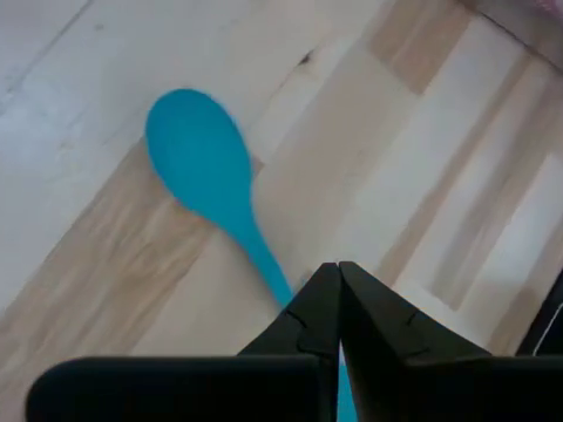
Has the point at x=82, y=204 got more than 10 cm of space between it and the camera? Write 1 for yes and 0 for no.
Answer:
1
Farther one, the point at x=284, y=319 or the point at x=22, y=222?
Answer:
the point at x=22, y=222
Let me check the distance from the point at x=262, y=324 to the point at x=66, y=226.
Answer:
8.9 cm
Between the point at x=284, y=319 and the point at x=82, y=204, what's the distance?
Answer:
11.3 cm
